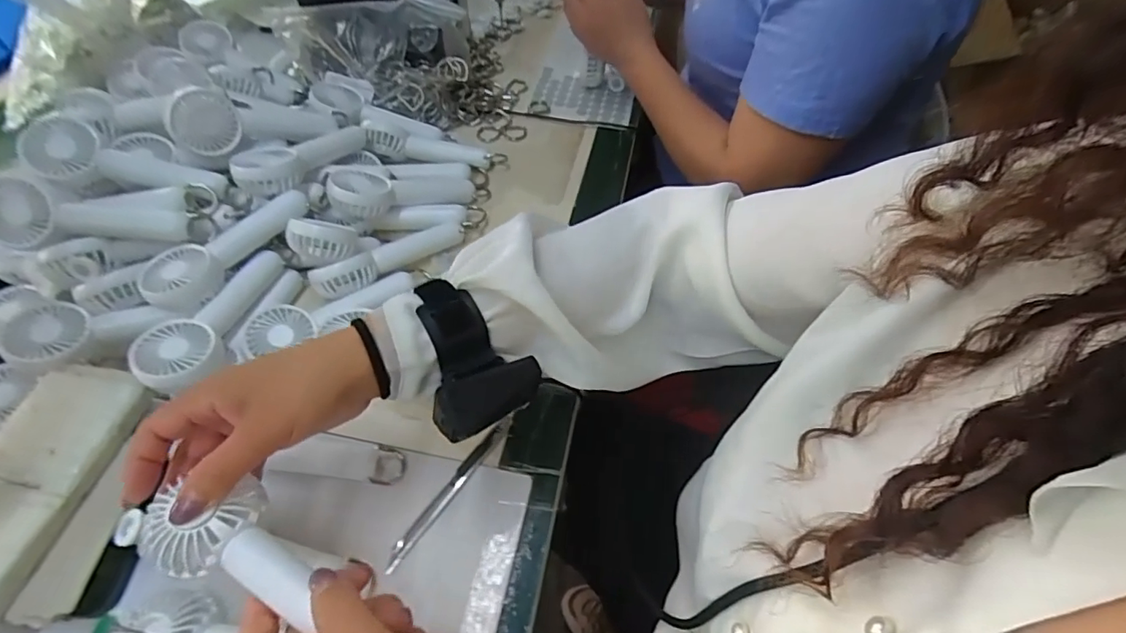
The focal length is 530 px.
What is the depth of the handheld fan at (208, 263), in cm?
46.3
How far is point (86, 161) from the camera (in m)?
0.447
